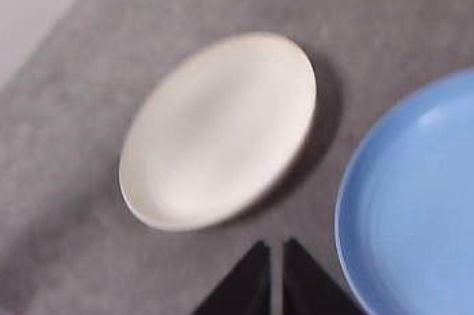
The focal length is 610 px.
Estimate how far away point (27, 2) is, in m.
1.408
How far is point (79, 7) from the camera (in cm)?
84.4
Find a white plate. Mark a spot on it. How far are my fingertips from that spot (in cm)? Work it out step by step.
Where the fingertips would meet: pixel (278, 260), depth ~ 12.3 cm
White plate: pixel (218, 130), depth ~ 53.8 cm
Forward = object depth - fingertip depth = 53.8 - 12.3 = 41.5 cm
Right of the fingertips ~ -5.0 cm
Down from the fingertips ~ -1.5 cm
Total distance = sqrt(forward**2 + right**2 + down**2) = sqrt(41.5**2 + (-5.0)**2 + (-1.5)**2) = 41.8 cm
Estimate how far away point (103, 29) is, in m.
0.776
